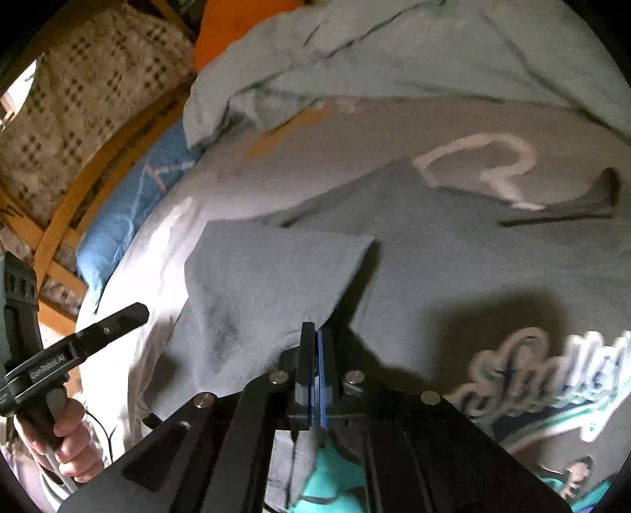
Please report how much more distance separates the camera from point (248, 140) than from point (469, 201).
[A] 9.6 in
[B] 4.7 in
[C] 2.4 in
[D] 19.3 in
[A]
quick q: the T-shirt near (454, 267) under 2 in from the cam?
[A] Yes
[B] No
[B]
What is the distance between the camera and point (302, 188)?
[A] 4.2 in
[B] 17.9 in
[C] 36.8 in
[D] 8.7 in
[D]
